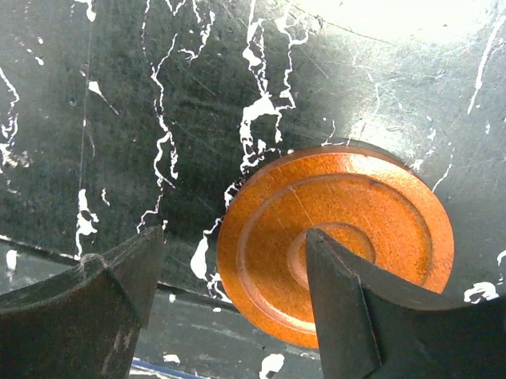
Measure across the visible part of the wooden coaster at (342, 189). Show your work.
Physical size ≈ 10.5 cm
Edge pixels: (224, 285), (432, 193)
Size in the image = √((432 - 224)² + (285 - 193)²) = 227 px
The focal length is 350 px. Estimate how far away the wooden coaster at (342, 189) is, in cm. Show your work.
Depth = focal length · physical size / size in the image = 350 · 10.5 / 227 = 16.2 cm
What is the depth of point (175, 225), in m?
0.18
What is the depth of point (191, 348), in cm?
21.6
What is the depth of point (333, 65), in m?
0.14
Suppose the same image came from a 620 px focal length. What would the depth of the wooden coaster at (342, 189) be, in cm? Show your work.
Depth = focal length · physical size / size in the image = 620 · 10.5 / 227 = 28.7 cm
